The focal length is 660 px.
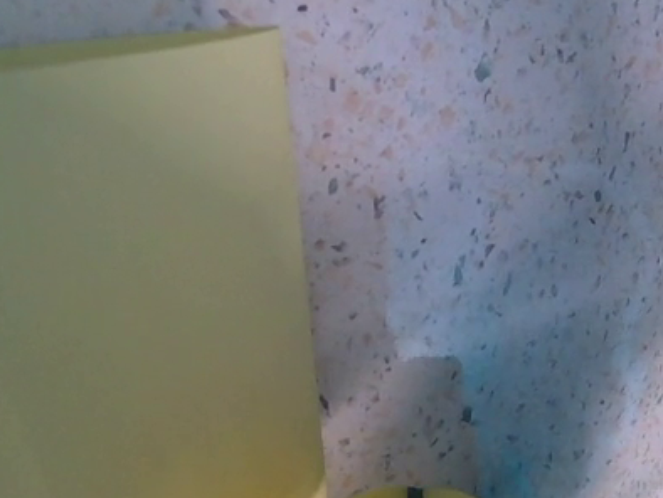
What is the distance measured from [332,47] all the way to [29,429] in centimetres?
6.1

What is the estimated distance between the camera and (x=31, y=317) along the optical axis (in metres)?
0.069

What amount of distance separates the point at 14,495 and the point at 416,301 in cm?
6.8

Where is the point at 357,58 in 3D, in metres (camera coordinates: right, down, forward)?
(0.004, -0.028, 0.097)

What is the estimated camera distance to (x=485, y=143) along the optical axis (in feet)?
0.389

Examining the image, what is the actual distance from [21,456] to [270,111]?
4.9cm

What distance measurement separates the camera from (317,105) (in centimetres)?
9.5

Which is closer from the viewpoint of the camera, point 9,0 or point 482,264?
point 9,0

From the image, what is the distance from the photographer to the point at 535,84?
0.124 m

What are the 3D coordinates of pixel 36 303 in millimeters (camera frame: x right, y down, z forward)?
(-30, 6, 69)

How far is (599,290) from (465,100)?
71 millimetres

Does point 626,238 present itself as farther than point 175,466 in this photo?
Yes

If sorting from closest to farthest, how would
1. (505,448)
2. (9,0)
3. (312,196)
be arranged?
(9,0), (312,196), (505,448)

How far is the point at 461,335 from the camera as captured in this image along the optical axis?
0.414 ft

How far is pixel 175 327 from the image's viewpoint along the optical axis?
81 mm

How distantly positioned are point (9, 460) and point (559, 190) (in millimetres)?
111

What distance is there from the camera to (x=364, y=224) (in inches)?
4.13

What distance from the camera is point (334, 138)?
0.098m

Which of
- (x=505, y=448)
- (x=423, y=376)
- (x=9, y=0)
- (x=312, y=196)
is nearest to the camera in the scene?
(x=9, y=0)

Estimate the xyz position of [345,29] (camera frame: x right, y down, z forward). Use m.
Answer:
(0.002, -0.031, 0.095)

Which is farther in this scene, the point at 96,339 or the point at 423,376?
the point at 423,376

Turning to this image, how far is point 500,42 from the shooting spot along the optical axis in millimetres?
115

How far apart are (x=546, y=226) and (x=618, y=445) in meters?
0.088
